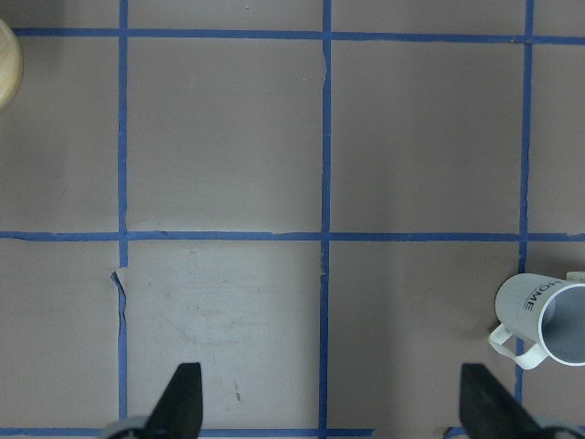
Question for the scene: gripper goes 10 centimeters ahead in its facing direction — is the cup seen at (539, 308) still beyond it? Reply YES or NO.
YES.
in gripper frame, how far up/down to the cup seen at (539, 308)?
Down by 6.0 centimeters.
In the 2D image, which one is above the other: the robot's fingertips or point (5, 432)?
The robot's fingertips.
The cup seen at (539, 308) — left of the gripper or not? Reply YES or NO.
NO.
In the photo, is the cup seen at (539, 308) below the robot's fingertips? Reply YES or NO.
NO.
